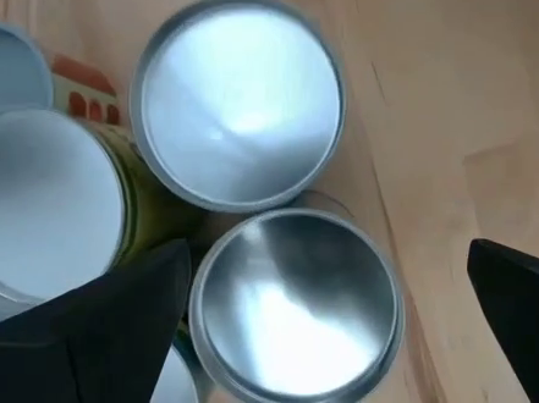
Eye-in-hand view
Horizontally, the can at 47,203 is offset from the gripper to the left.
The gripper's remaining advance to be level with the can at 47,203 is 2 cm.
